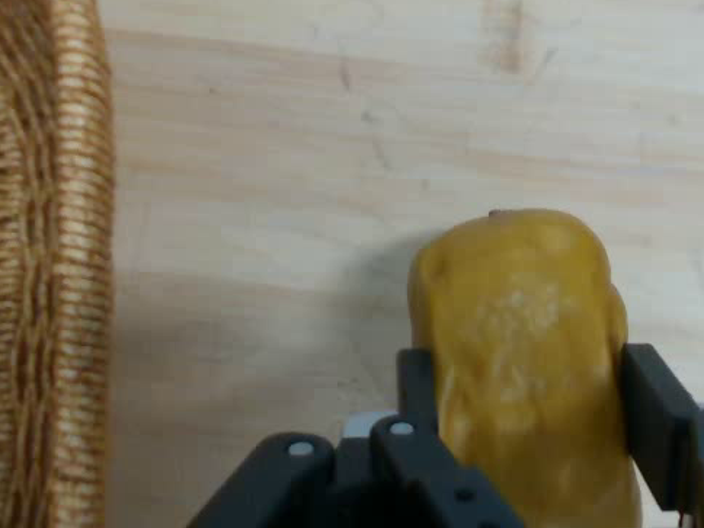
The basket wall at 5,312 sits 0.258 m from the camera.
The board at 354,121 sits 0.270 m from the camera.
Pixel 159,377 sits 0.261 m from the camera.
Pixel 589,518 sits 0.178 m from the camera.
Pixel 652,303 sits 0.258 m from the camera.
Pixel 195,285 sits 0.265 m from the camera.
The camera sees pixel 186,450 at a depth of 0.257 m.
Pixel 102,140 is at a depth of 0.195 m.
